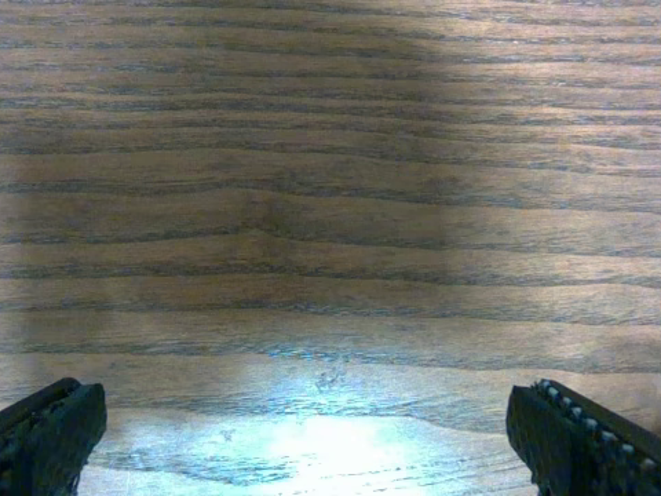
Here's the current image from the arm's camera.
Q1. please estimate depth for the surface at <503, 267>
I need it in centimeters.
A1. Approx. 13.2 centimeters

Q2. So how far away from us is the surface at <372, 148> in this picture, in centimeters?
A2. Approx. 12.5 centimeters

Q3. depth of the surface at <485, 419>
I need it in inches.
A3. Approx. 5.2 inches

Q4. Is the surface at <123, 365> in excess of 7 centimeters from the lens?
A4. Yes

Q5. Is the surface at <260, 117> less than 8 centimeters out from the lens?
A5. No

